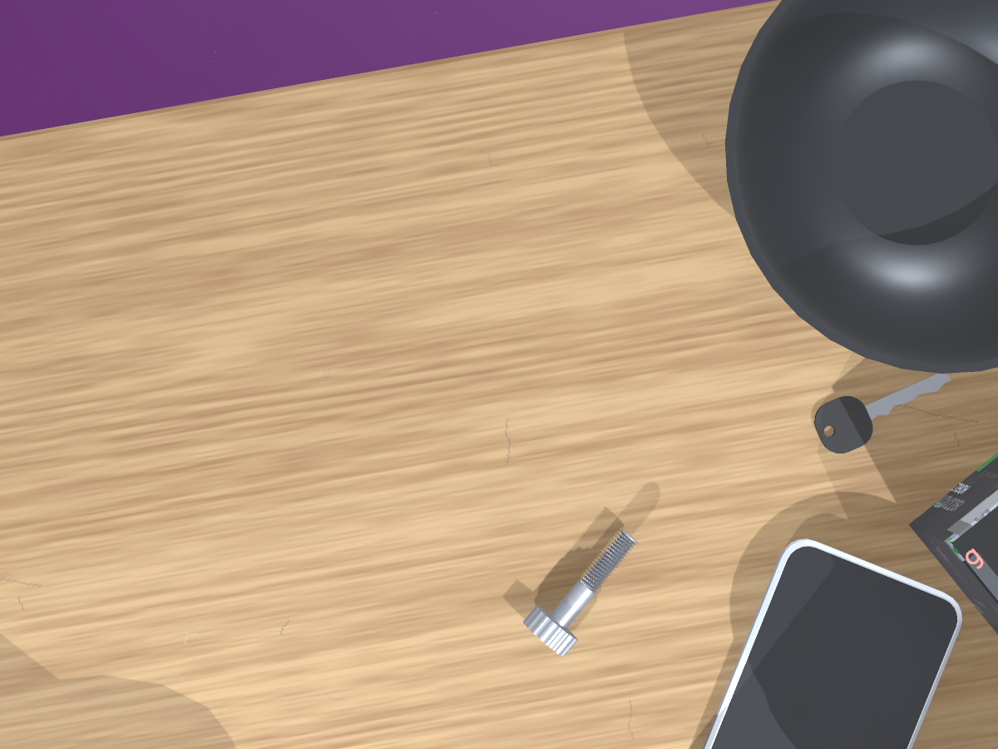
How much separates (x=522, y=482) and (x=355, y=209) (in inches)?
4.54

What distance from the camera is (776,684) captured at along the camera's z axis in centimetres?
79.0

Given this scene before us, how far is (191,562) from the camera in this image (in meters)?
0.798

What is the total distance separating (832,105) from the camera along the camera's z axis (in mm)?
789

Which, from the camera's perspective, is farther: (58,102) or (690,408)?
(58,102)

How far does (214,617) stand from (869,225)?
275 millimetres

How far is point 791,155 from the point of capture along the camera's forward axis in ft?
2.572

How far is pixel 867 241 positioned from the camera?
0.791 m

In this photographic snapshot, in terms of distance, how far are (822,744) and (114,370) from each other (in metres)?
0.288

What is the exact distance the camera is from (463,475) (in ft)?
2.615

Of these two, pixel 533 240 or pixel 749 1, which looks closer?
pixel 533 240

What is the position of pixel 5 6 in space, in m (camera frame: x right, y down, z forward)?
(-0.340, -0.254, 1.522)

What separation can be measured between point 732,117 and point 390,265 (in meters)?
0.140

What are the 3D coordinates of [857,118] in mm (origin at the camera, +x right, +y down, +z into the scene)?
(128, -92, 791)

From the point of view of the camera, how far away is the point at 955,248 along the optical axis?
2.594ft

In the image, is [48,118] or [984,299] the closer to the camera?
[984,299]

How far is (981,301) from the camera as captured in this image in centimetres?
77.7
